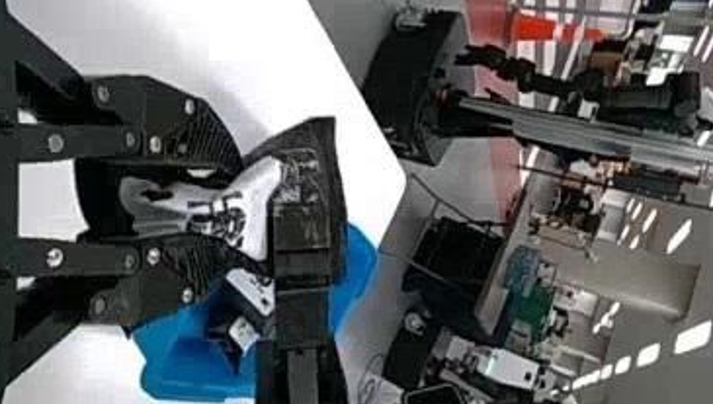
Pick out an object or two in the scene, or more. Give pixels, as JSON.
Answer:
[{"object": "held black packet", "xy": [243, 207]}]

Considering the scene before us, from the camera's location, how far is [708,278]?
16.679 ft

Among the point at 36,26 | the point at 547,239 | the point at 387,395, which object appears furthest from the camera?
the point at 547,239

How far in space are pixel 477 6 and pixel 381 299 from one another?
214.9cm

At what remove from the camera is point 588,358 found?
782.3 centimetres

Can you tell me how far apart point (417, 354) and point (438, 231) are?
3.256 feet

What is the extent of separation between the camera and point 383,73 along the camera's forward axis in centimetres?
188.8

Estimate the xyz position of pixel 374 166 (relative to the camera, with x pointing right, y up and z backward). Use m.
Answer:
(0.030, 0.060, -0.716)

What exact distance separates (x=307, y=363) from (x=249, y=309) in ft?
0.790

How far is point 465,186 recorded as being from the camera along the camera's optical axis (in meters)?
3.941

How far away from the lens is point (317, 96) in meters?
0.543

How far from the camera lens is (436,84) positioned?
1846mm

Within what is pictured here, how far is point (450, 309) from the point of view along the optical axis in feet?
10.169

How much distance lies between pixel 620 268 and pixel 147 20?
737.7cm

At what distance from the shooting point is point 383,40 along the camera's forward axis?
1989mm

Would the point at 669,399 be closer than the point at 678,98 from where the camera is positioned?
No

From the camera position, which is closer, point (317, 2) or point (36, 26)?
point (36, 26)

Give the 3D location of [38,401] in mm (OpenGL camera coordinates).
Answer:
(-261, -164, -356)
